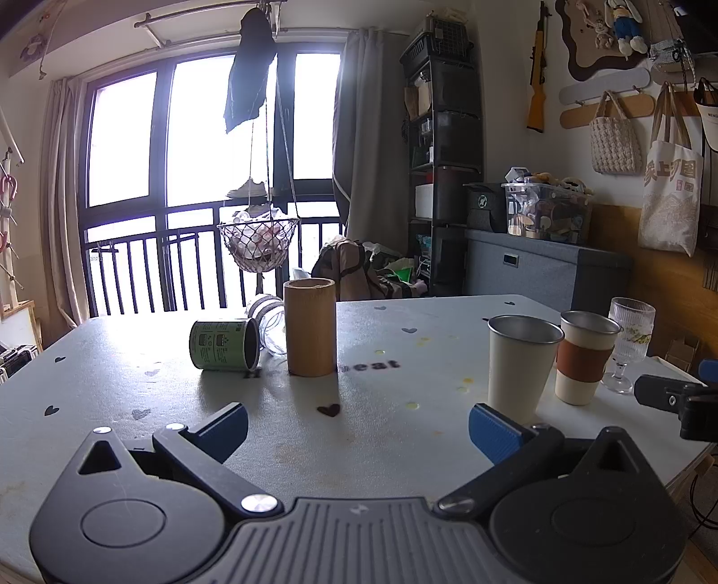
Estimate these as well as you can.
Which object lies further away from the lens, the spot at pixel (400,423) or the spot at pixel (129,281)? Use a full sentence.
Measured from the camera, the farther of the spot at pixel (400,423) and the spot at pixel (129,281) is the spot at pixel (129,281).
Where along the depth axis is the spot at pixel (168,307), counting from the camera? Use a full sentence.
The distance between the lens and the spot at pixel (168,307) is 2.06 m.
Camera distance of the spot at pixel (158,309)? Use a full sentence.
In camera coordinates, the spot at pixel (158,309) has a depth of 2.07 m.
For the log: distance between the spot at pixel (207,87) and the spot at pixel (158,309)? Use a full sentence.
Measured in 3D, the distance from the spot at pixel (207,87) to the spot at pixel (158,309) is 1.60 m.
